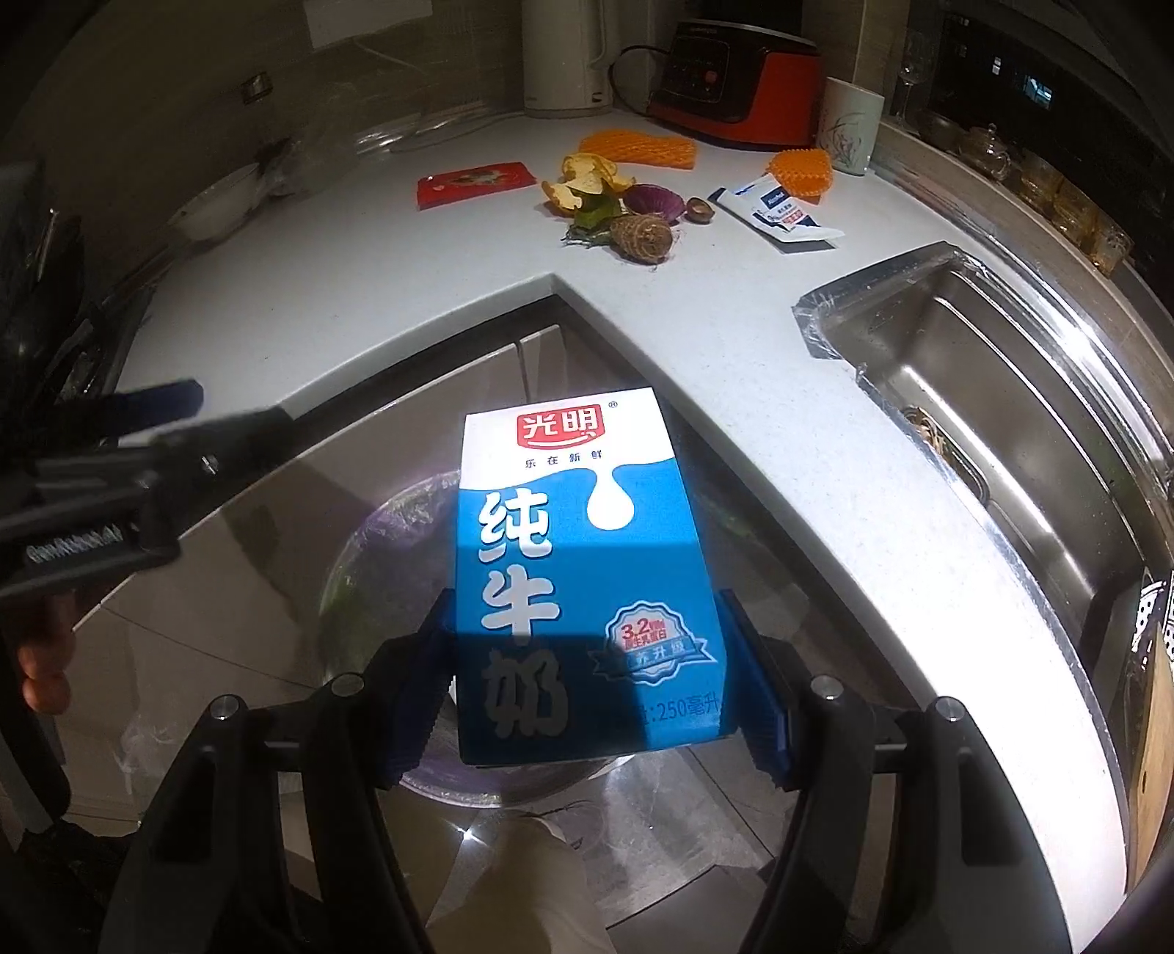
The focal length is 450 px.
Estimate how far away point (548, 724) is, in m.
0.087
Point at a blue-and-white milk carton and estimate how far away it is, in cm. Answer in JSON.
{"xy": [588, 634], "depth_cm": 10.0}
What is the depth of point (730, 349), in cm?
23.5
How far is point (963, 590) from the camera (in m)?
0.157
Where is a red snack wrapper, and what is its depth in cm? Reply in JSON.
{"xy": [467, 183], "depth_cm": 37.1}
